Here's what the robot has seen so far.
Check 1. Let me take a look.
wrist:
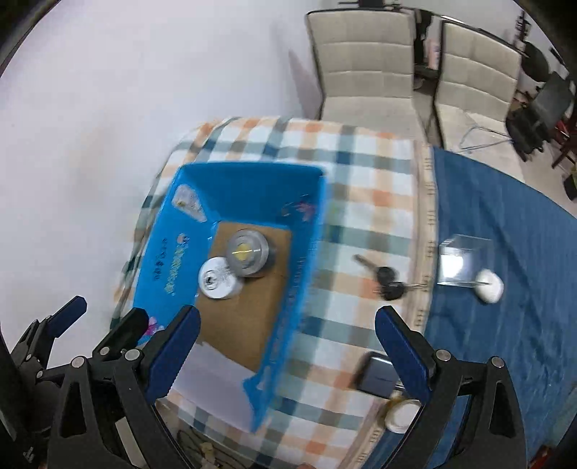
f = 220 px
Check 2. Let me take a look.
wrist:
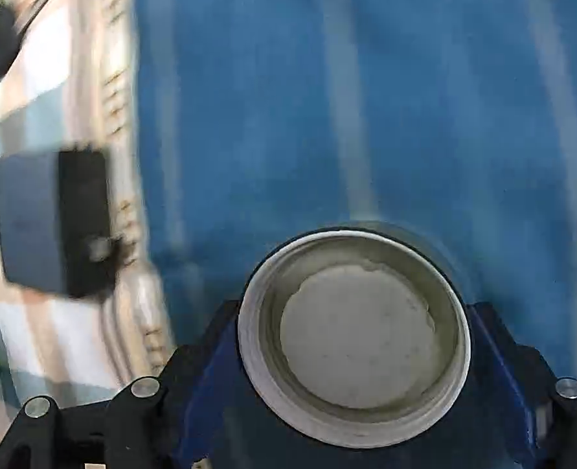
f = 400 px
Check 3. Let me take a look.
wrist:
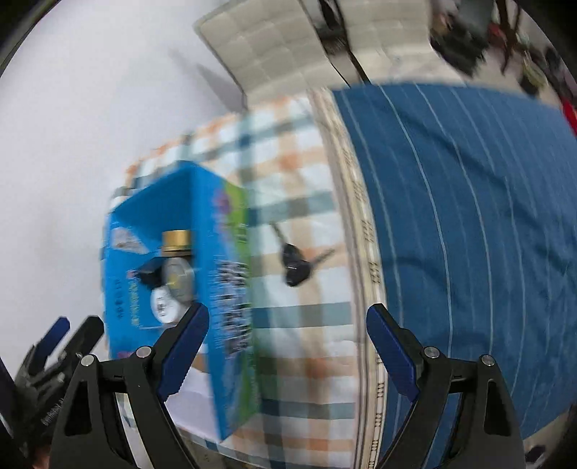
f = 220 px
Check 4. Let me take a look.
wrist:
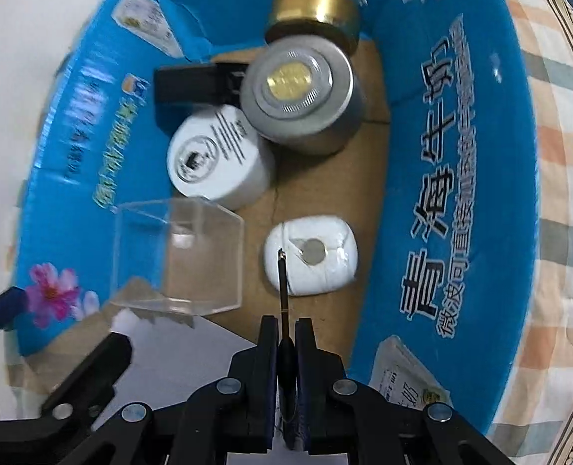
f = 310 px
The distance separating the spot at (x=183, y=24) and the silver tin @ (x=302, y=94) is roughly 14.6 centimeters.
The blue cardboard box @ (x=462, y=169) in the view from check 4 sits 10.6 centimeters from the camera.
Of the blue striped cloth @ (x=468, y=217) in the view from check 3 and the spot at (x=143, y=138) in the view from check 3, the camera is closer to the blue striped cloth @ (x=468, y=217) in the view from check 3.
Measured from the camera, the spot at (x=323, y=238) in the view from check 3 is 26.8 centimeters away.
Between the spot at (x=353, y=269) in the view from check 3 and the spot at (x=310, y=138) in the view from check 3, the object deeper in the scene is the spot at (x=310, y=138) in the view from check 3.
